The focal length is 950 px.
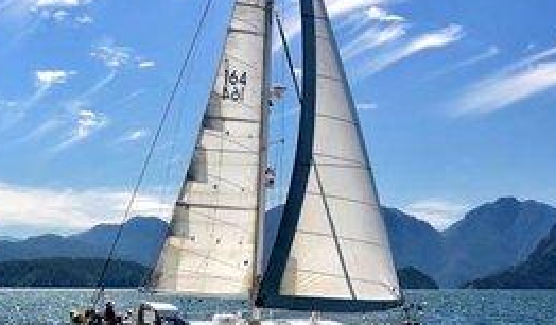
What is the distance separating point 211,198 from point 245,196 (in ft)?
5.59

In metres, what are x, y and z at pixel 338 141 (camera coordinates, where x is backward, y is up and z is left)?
(-47.53, 1.06, -3.00)

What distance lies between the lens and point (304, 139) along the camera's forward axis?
4754cm

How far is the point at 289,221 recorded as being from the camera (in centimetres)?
4646

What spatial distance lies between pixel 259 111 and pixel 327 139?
150 inches

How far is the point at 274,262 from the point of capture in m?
46.3

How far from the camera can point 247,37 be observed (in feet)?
152

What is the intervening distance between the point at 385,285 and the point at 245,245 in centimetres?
739

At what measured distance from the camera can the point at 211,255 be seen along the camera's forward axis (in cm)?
4610

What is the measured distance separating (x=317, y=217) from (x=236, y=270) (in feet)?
15.5

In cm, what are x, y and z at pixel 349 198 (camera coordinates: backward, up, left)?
(-4720, -178, -349)

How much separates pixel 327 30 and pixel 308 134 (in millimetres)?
5478

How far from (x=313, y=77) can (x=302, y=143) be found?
132 inches

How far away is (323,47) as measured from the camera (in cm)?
4805

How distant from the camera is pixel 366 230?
4750cm

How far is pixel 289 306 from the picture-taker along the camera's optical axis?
4577 cm

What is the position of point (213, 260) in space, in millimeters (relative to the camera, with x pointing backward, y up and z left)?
(-46139, -4739, 3160)

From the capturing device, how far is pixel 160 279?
46.8 meters
